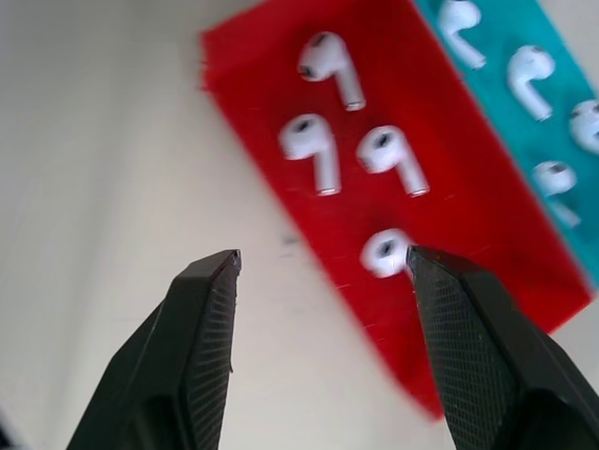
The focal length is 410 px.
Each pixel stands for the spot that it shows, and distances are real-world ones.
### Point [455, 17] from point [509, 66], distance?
Approx. 3.6 cm

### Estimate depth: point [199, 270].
Approx. 8.3 cm

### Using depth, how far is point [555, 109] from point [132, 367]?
Approx. 21.1 cm

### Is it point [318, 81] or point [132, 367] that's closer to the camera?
Point [132, 367]

